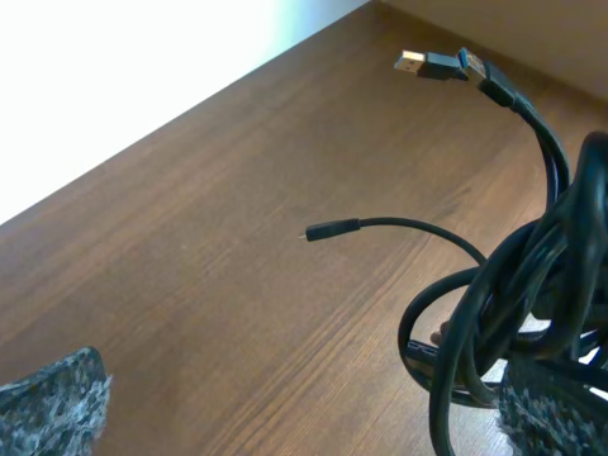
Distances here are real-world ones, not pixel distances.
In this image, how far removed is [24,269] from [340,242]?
37.8 cm

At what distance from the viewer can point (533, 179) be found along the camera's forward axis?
23.89 inches

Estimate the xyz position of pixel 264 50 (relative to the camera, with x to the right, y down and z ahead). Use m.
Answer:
(-0.070, -0.312, 0.721)

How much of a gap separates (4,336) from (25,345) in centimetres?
2.7

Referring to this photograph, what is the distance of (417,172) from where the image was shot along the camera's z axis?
0.605 metres

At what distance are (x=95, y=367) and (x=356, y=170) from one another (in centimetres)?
53.7

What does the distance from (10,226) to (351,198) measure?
0.438m

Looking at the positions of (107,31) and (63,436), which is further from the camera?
(107,31)

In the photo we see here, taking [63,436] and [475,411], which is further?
[475,411]

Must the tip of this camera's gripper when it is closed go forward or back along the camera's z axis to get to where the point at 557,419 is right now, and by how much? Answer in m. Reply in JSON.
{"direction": "back", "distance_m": 0.020}

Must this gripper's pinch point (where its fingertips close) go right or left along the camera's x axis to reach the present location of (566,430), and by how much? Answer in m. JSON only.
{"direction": "right", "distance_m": 0.047}

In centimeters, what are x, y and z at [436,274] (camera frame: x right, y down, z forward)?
(16.3, 5.7, 50.5)

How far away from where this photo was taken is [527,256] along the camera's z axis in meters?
0.112

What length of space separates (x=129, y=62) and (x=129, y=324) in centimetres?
33.3

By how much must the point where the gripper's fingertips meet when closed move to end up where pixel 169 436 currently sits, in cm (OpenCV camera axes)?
(-12.8, 16.3, 29.3)

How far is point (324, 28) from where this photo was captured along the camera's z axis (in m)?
0.828

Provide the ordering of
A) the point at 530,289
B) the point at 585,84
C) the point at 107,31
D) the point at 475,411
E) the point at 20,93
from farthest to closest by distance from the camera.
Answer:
the point at 585,84
the point at 107,31
the point at 20,93
the point at 475,411
the point at 530,289

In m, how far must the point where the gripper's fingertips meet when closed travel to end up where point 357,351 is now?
0.367

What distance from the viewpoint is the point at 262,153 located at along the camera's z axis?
0.611m

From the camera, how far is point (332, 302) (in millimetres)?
477

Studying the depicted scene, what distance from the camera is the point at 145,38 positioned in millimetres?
532

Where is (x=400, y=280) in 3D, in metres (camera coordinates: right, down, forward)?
(0.117, 0.064, 0.497)

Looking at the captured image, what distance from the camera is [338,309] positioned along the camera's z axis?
18.55 inches

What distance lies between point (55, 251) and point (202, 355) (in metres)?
0.230

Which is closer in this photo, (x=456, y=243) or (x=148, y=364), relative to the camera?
(x=148, y=364)

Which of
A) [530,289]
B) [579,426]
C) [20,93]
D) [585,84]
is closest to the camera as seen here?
[579,426]

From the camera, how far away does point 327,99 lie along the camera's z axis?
69.5cm
